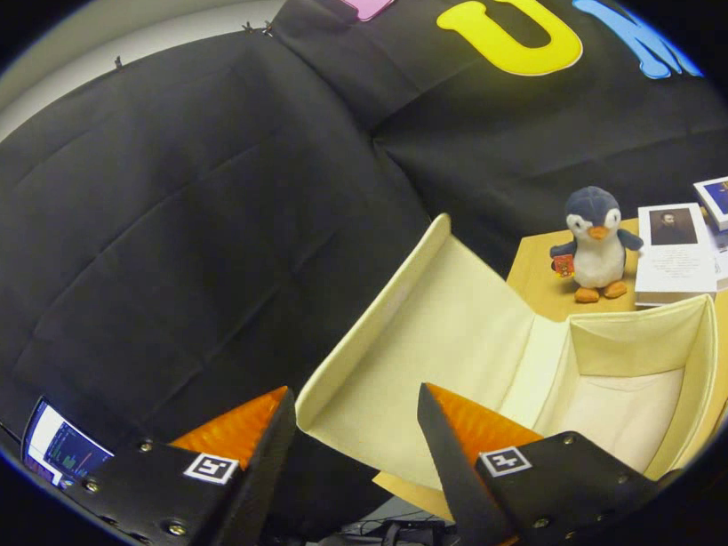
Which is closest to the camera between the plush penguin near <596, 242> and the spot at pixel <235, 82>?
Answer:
The plush penguin near <596, 242>
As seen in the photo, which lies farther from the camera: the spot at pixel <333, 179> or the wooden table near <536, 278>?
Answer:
The spot at pixel <333, 179>
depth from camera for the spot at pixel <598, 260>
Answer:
403 mm
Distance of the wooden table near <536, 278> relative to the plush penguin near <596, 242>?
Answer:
271 mm
